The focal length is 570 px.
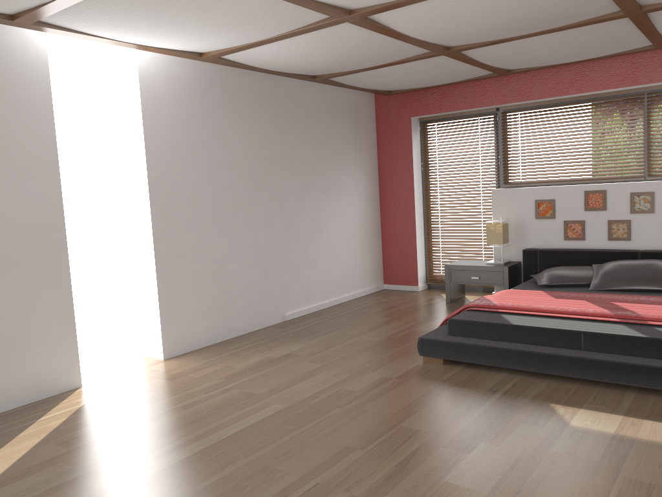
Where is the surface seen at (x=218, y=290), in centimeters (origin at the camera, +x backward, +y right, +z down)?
(-512, -100, 38)

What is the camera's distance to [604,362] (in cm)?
343

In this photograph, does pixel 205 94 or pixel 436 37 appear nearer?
pixel 436 37

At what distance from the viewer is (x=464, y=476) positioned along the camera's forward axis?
253cm

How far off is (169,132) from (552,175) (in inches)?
157

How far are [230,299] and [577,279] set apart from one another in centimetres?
311

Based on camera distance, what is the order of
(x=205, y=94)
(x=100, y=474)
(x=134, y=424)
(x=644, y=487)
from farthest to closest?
(x=205, y=94) → (x=134, y=424) → (x=100, y=474) → (x=644, y=487)

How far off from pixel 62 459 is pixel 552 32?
4.25 meters

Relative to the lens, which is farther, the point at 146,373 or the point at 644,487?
the point at 146,373

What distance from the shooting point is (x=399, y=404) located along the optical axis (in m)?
3.41

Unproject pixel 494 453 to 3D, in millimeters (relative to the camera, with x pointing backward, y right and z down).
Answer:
(-2729, 777, 974)

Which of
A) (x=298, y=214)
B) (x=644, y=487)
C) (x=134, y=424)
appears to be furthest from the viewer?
(x=298, y=214)

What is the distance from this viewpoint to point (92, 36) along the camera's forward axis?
3.70 metres

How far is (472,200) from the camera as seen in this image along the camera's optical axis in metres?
6.67

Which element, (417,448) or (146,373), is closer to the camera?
(417,448)

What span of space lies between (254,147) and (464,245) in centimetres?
283

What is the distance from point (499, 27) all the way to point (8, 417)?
160 inches

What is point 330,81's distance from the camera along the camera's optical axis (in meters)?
5.72

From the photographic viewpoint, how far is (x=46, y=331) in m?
3.89

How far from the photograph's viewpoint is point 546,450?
2724 mm

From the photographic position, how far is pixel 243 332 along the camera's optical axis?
5362mm

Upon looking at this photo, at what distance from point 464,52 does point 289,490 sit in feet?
12.6

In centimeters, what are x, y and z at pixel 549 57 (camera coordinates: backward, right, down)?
(-493, 188, -164)
